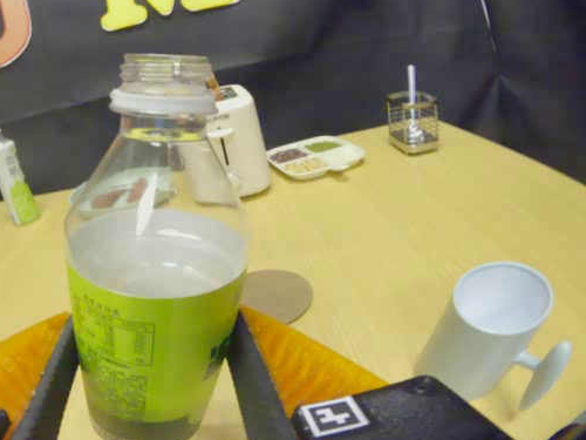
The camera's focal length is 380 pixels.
[request] Of the two, the white boxy appliance and the spot at pixel <434, 297>, which one is farther back? Not visible? Then just say "None".
[reply] white boxy appliance
[request] Can you see the green label?
[reply] yes
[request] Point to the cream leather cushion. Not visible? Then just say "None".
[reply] None
